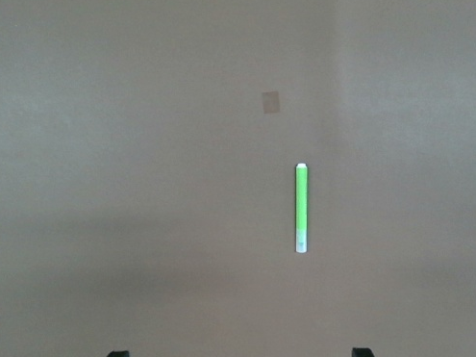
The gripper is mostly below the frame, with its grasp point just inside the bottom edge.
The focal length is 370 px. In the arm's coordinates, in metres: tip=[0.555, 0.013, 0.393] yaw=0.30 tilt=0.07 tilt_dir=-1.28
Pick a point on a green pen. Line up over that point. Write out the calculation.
Green pen: at (300, 169)
Spot straight below the gripper: (259, 213)
Offset right in the image: about 0.061 m
Offset up in the image: about 0.064 m
Image right, in the arm's axes = (cos(yaw), sin(yaw)) = (cos(0.30), sin(0.30)) = (0.955, 0.296)
Image up, in the arm's axes = (-sin(yaw), cos(yaw)) = (-0.296, 0.955)
Move = offset right * image right + offset up * image up = 0.061 * (0.955, 0.296) + 0.064 * (-0.296, 0.955) = (0.039, 0.079) m
Target = tip + move = (0.555, 0.013) + (0.039, 0.079) = (0.594, 0.092) m
Length of the move = sqrt(0.039^2 + 0.079^2) = 0.088 m
Lined up already (within 0.02 m)? 0.088 >= 0.02, so no
